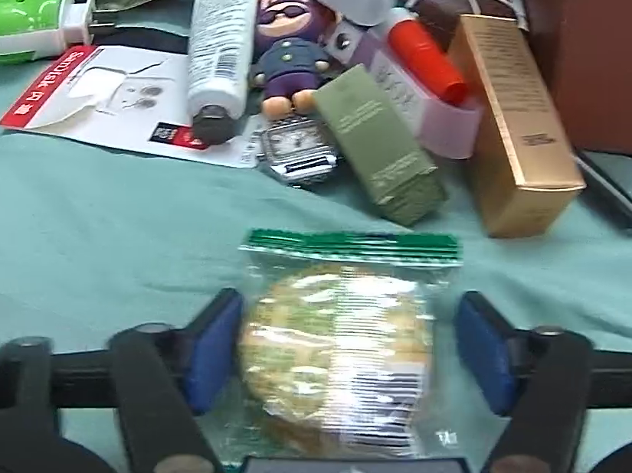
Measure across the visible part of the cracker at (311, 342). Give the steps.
Physical size ≈ 4.3 cm
Edges: (238, 340), (434, 347)
Apparent size = √((434 − 238)² + (347 − 340)²) = 196 px
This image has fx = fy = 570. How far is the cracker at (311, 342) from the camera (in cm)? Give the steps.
Distance = focal length × physical size / apparent size = 570 × 4.3 / 196 = 12.5 cm
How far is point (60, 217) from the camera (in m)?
0.193
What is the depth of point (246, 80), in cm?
23.1
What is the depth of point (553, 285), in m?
0.175
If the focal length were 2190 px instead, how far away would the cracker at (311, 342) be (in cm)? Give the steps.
Distance = focal length × physical size / apparent size = 2190 × 4.3 / 196 = 48.0 cm
